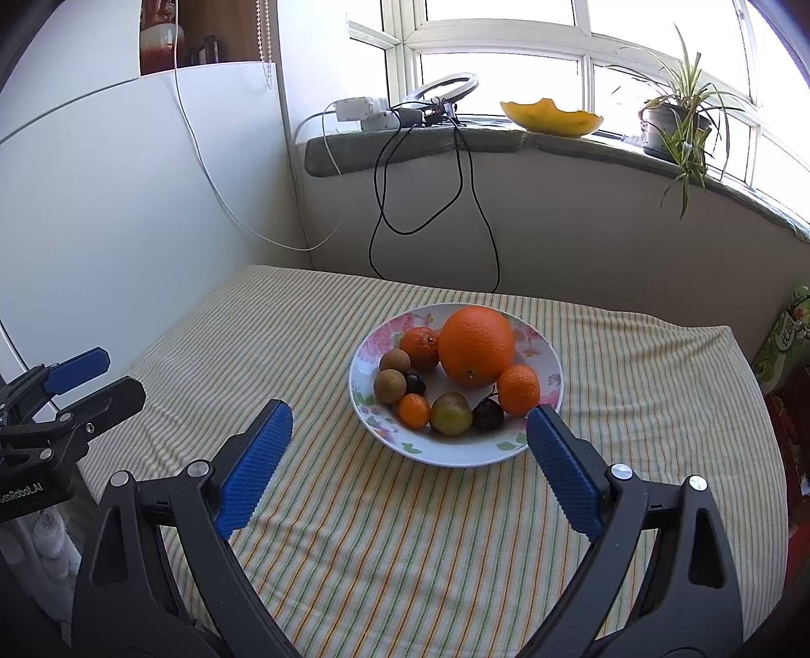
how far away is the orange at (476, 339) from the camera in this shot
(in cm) 22.3 cm
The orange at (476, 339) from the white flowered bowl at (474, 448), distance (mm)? 78 mm
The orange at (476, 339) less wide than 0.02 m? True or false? False
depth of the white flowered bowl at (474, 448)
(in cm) 19.7 cm
